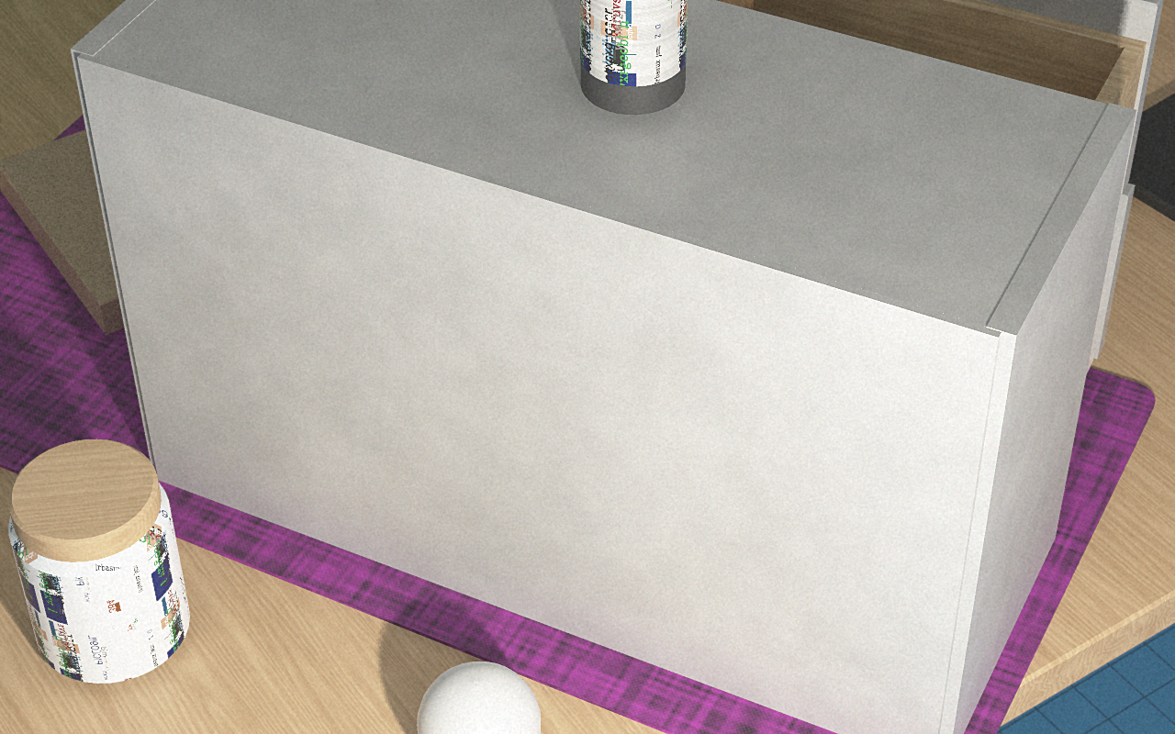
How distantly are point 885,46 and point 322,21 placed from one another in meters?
0.254

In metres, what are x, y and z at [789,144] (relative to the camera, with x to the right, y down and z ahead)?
(0.085, -0.094, 0.970)

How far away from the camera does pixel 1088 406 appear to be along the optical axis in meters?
1.238

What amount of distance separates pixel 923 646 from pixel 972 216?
0.200m

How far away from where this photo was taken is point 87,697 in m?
1.099

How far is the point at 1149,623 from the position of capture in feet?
3.758

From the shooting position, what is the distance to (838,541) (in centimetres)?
99.3

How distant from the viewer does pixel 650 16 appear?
3.127 feet

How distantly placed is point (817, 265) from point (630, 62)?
12.7 centimetres

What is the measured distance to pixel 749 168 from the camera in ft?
3.143

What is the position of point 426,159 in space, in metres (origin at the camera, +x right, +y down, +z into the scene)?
(-0.068, -0.087, 0.964)

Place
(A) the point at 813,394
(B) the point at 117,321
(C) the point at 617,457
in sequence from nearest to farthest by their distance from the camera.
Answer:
(A) the point at 813,394 < (C) the point at 617,457 < (B) the point at 117,321

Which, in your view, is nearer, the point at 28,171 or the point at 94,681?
the point at 94,681

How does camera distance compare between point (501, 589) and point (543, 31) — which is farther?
point (501, 589)

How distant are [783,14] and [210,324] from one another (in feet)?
1.072

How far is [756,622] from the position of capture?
105.3 cm

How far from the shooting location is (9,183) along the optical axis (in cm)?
135.3

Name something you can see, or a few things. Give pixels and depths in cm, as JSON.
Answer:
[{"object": "jar", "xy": [98, 561], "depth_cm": 104.8}]
